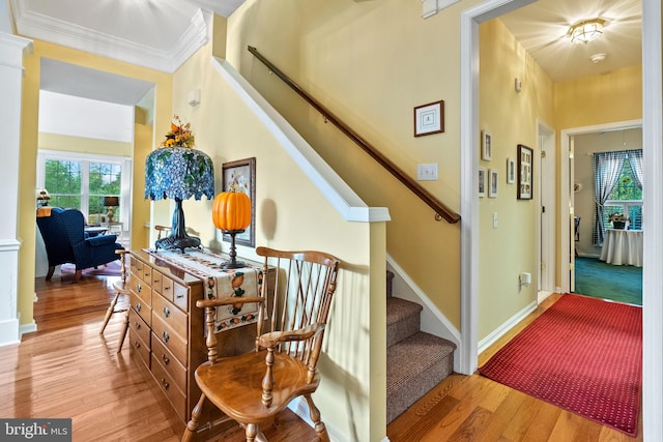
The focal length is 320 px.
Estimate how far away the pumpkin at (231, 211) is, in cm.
189.3
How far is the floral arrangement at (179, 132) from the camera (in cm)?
248.8
